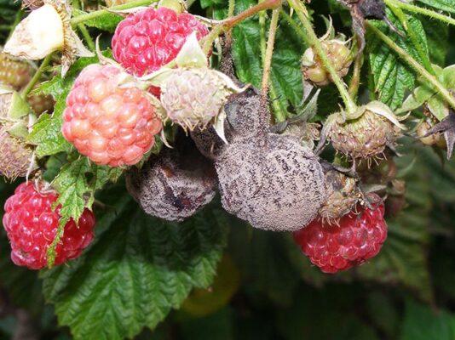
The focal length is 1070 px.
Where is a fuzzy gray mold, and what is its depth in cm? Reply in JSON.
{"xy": [271, 182], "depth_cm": 19.7}
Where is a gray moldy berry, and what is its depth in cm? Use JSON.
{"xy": [174, 183], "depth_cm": 21.3}
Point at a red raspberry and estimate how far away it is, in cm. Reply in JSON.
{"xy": [109, 118], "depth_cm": 18.9}
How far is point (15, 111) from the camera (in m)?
0.221
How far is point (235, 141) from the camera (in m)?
0.200
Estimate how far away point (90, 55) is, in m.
0.210
